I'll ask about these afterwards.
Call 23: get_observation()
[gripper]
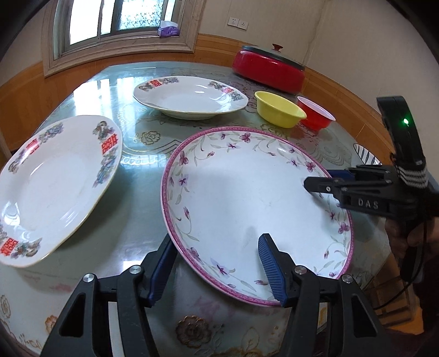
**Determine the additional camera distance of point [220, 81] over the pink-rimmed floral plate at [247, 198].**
Roughly 28.7 cm.

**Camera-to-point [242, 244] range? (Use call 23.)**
Roughly 13.6 cm.

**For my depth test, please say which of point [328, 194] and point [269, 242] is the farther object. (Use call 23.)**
Point [328, 194].

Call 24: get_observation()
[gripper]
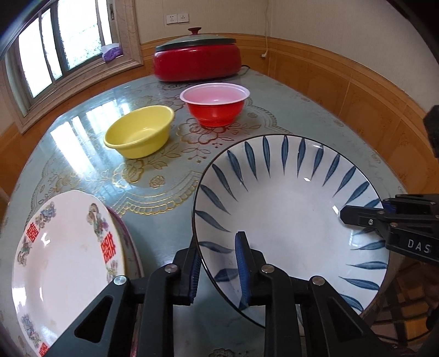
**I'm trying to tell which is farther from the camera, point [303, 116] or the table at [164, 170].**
Point [303, 116].

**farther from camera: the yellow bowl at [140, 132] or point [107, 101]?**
Point [107, 101].

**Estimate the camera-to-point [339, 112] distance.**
Roughly 82.3 cm.

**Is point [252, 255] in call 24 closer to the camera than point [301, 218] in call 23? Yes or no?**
Yes.

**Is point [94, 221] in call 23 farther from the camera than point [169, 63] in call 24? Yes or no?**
No.

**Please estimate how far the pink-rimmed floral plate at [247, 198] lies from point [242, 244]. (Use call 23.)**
Roughly 5.1 cm.

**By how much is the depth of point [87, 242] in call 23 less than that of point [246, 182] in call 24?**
5.7 cm.

